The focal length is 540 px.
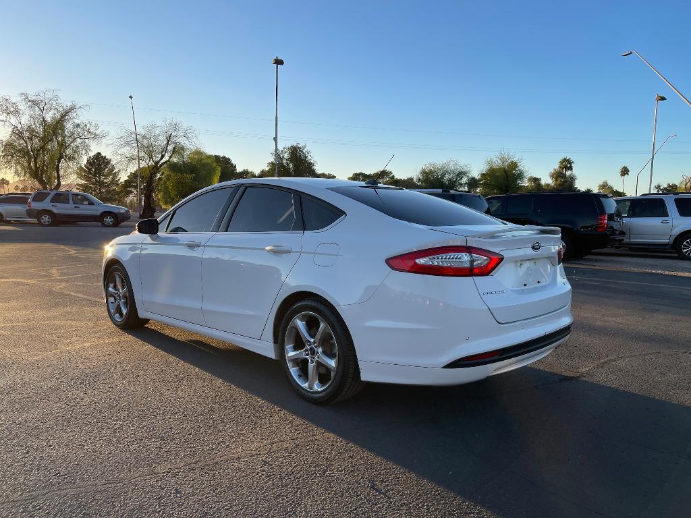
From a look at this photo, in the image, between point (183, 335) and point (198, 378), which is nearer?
point (198, 378)

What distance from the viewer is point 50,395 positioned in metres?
3.74

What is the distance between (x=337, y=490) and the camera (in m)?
2.58

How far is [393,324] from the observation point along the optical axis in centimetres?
317

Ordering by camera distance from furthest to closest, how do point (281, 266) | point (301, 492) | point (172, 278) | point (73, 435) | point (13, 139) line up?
1. point (13, 139)
2. point (172, 278)
3. point (281, 266)
4. point (73, 435)
5. point (301, 492)

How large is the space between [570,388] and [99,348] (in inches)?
160

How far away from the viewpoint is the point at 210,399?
12.2 feet

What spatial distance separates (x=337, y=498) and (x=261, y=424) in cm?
95

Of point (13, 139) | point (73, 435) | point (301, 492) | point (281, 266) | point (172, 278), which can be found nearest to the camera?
point (301, 492)

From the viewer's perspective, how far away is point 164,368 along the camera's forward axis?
441 centimetres

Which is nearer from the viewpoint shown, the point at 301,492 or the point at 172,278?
the point at 301,492

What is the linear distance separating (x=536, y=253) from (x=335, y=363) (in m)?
1.51

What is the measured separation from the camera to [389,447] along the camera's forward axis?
3.04 metres

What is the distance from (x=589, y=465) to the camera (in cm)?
286

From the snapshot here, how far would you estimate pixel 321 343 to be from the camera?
141 inches

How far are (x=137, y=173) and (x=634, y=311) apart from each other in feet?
177

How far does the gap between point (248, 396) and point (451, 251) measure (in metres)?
1.79

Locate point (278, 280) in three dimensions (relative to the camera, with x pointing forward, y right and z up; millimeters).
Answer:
(3791, -476, -155)

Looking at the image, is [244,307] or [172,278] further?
[172,278]

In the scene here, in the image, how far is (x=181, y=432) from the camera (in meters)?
3.19

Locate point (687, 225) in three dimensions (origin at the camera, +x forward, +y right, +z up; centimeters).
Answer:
(1499, 960, 94)

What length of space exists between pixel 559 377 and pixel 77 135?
5366 cm

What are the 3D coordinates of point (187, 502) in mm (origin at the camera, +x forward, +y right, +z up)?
(2443, -723, -1114)
